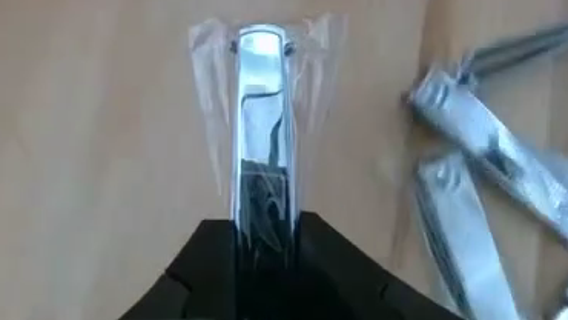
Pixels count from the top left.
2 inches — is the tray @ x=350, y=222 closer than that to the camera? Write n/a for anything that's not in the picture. n/a
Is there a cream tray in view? No.
